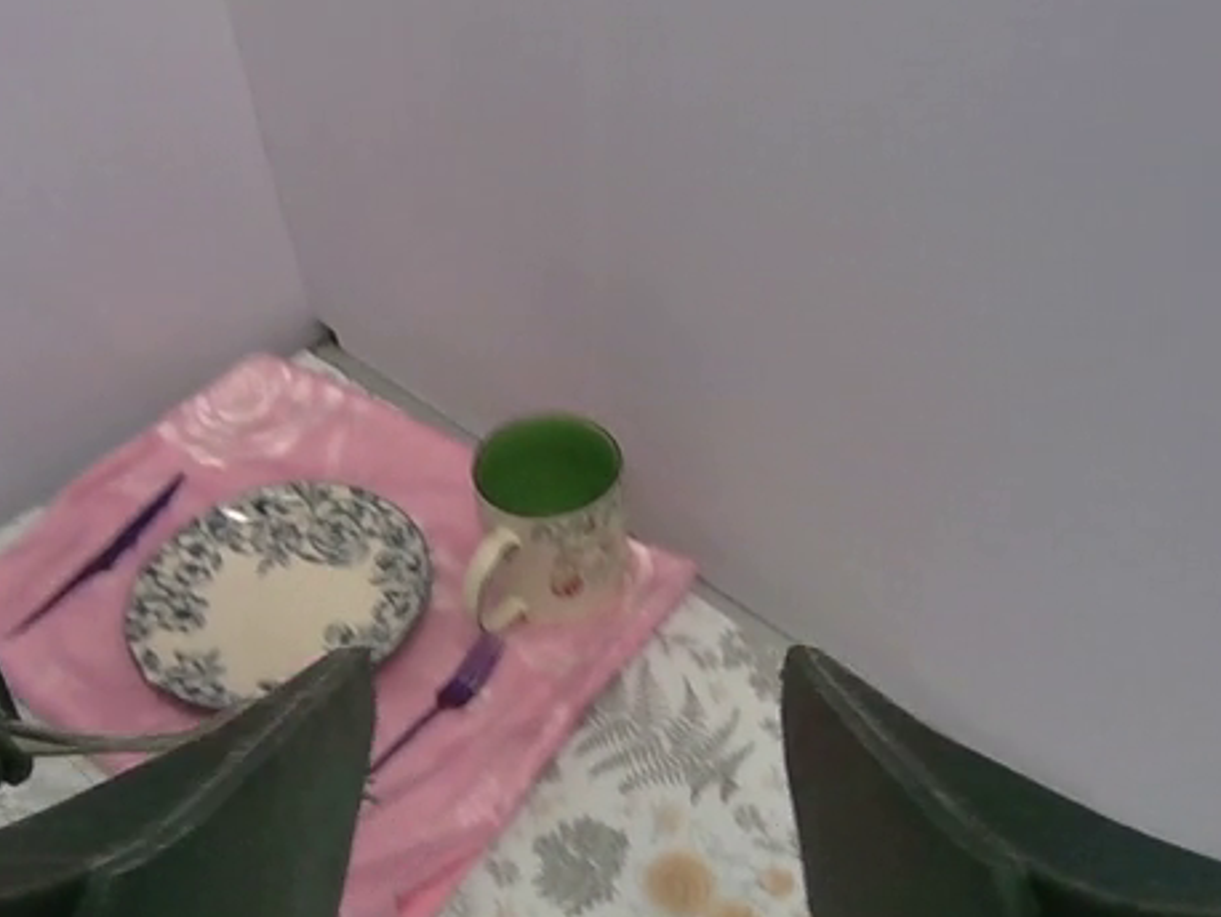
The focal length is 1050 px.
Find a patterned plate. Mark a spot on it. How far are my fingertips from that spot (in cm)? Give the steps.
Where the fingertips would meet: at (575, 674), depth ≈ 14.9 cm
Patterned plate: at (283, 574), depth ≈ 77.8 cm
Forward = object depth − fingertip depth = 77.8 − 14.9 = 62.9 cm
Right of the fingertips ≈ -22.2 cm
Down from the fingertips ≈ 0.7 cm
Total distance = √(forward² + right² + down²) = √(62.9² + (-22.2)² + 0.7²) = 66.7 cm
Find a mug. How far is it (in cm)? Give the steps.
Location: (550, 561)
Edges: (546, 414), (546, 619)
Apparent size = 619 − 414 = 205 px
Actual size ≈ 14.2 cm
Depth = focal length × actual size ÷ apparent size = 1050 × 14.2 ÷ 205 = 72.7 cm
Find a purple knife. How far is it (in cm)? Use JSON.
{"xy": [153, 507], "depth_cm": 84.1}
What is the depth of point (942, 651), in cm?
65.0
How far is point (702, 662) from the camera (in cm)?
72.4
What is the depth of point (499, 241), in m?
0.746
